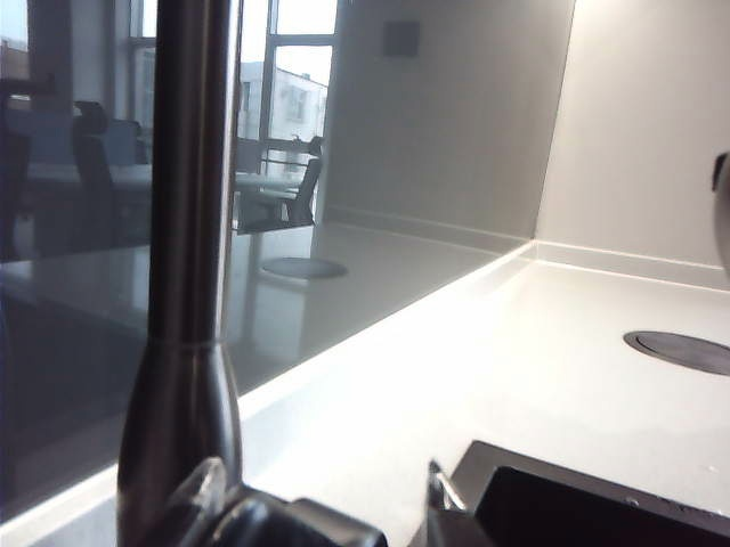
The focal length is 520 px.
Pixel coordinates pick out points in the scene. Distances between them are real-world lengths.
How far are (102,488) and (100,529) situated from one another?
1.8 cm

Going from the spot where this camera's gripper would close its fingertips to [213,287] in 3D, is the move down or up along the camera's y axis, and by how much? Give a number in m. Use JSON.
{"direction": "up", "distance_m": 0.034}

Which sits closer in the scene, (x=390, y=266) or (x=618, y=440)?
(x=618, y=440)

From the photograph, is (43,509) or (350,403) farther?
(350,403)

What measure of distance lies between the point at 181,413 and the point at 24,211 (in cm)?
10.9

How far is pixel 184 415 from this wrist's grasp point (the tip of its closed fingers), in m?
0.086

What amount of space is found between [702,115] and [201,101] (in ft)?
3.970

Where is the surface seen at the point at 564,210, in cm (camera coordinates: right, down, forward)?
(44.5, -15.2, 122.1)

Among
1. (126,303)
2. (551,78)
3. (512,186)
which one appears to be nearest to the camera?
(126,303)

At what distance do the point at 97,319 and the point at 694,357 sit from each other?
69.2 centimetres

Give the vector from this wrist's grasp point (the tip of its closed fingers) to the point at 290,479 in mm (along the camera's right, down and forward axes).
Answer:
(-46, 97, 247)

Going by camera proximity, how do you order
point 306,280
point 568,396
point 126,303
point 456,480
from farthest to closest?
point 568,396 > point 306,280 > point 456,480 > point 126,303

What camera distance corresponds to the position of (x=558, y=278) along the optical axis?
1137mm

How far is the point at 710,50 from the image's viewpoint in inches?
41.33

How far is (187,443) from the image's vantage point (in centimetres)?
16.5

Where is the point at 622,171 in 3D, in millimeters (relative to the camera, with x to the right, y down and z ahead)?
(549, -230, 1155)

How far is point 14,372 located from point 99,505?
7.1 cm

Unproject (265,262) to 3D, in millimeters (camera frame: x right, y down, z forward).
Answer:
(-74, -8, 352)

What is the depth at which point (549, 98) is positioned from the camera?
1.123m

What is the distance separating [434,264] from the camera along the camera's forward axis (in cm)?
67.2

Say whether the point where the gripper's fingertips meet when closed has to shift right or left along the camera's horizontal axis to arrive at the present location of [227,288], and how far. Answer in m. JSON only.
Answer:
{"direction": "left", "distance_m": 0.040}

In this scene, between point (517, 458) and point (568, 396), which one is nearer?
point (517, 458)

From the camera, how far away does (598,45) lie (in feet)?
3.709

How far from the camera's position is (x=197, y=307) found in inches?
6.42

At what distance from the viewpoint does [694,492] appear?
36.7cm

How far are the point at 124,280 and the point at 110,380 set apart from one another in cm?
5.0

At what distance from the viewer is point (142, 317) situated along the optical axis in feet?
0.865
